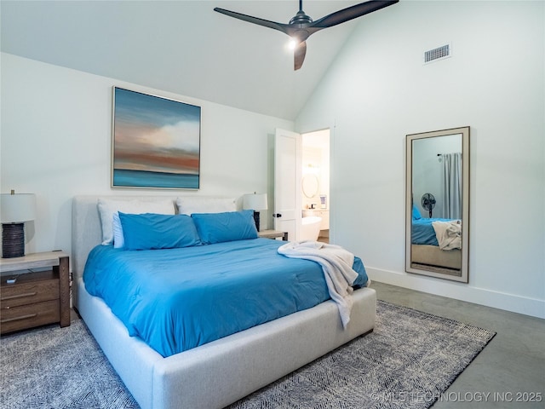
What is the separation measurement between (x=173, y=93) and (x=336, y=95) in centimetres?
238

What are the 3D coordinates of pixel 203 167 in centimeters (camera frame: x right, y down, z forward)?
(-95, -51, 419)

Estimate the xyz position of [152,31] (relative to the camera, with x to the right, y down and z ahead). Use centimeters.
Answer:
(-126, -180, 319)

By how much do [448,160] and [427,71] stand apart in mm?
1136

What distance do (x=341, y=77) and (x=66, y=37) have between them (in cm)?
344

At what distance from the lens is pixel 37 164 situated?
293 centimetres

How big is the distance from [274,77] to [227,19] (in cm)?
117

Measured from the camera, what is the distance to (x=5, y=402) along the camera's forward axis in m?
1.67

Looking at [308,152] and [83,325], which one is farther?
[308,152]

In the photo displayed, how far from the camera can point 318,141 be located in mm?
7242

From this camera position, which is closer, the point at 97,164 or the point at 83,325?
the point at 83,325

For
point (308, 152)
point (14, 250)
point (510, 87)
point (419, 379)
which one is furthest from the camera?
point (308, 152)

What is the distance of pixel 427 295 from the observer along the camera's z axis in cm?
364

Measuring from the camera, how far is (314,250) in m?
2.43

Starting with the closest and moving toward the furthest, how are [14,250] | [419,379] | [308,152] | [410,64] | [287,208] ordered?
[419,379]
[14,250]
[410,64]
[287,208]
[308,152]

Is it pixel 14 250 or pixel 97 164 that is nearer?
pixel 14 250

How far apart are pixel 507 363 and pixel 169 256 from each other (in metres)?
2.61

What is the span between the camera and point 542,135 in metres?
2.89

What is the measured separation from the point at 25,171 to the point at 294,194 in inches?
136

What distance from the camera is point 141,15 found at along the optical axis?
3010 mm

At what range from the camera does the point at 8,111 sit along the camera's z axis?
2.78 metres

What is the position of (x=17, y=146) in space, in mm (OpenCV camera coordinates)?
(-2361, -532, 2822)

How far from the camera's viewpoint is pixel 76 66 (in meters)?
3.11
